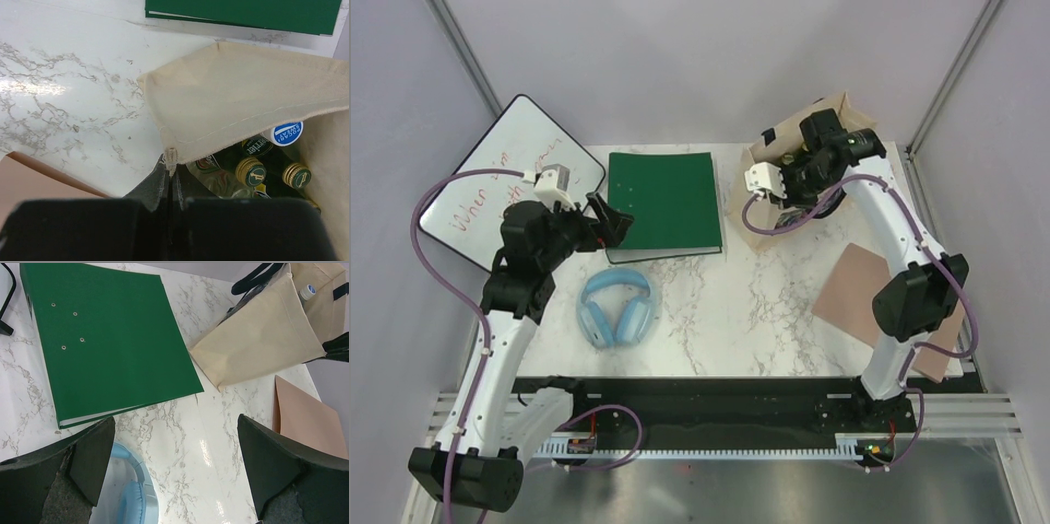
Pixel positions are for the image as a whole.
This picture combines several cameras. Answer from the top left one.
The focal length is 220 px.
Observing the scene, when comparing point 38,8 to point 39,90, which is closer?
point 38,8

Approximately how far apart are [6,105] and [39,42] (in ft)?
0.31

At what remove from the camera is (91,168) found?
353mm

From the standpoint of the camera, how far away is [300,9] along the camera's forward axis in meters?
0.33

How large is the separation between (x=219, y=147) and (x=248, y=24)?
27.0cm

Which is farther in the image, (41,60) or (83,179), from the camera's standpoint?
(83,179)

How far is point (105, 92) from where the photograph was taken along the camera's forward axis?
323mm

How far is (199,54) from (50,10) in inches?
8.14

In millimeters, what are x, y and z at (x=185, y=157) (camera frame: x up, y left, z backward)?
(-14, -6, -112)

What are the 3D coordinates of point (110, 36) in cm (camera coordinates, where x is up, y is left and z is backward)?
(13.0, 9.0, -30.2)

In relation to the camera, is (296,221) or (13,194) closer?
(296,221)

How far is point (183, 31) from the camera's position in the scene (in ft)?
1.09

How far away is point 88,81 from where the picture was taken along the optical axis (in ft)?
1.02

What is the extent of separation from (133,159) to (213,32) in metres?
0.25

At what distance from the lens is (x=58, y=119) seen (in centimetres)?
31.4

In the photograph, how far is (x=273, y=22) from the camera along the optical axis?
0.32 metres

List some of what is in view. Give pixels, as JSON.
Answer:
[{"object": "canvas bag", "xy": [236, 109]}, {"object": "blue-and-white cap", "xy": [287, 133]}]

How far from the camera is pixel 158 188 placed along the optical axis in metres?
0.09
